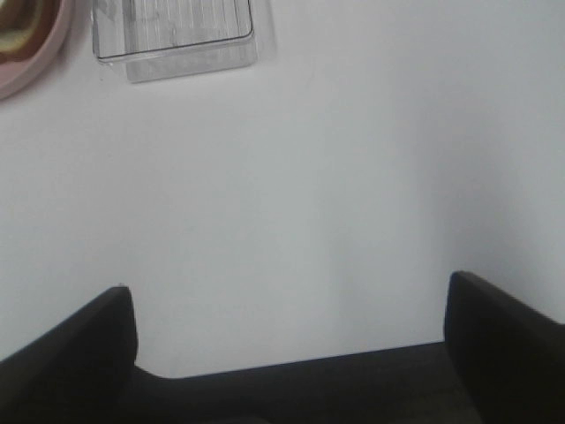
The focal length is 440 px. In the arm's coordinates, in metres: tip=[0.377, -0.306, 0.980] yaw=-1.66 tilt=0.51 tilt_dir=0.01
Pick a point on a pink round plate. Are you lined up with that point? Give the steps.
Pink round plate: pixel (16, 74)
Spot straight below the gripper: (292, 278)
Error right in the picture ≈ -0.237 m
Error up in the picture ≈ 0.174 m
Picture right, in the arm's axes = (cos(yaw), sin(yaw)) = (cos(-1.66), sin(-1.66)) = (-0.089, -0.996)
Picture up, in the arm's axes = (-sin(yaw), cos(yaw)) = (0.996, -0.089)
Move = error right × picture right + error up × picture up = -0.237 × (-0.089, -0.996) + 0.174 × (0.996, -0.089) = (0.194, 0.221) m
Goal = tip + move = (0.377, -0.306) + (0.194, 0.221) = (0.571, -0.085) m
Distance to move = √(0.194² + 0.221²) = 0.294 m
Lined up (within 0.02 m)? 0.294 ≥ 0.02, so no
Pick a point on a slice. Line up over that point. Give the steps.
Slice: pixel (22, 40)
Spot straight below the gripper: (292, 278)
Error right in the picture ≈ -0.240 m
Error up in the picture ≈ 0.208 m
Picture right, in the arm's axes = (cos(yaw), sin(yaw)) = (cos(-1.66), sin(-1.66)) = (-0.089, -0.996)
Picture up, in the arm's axes = (-sin(yaw), cos(yaw)) = (0.996, -0.089)
Move = error right × picture right + error up × picture up = -0.240 × (-0.089, -0.996) + 0.208 × (0.996, -0.089) = (0.229, 0.221) m
Goal = tip + move = (0.377, -0.306) + (0.229, 0.221) = (0.606, -0.085) m
Distance to move = √(0.229² + 0.221²) = 0.318 m
Lined up before moving (within 0.02 m)? 0.318 ≥ 0.02, so no
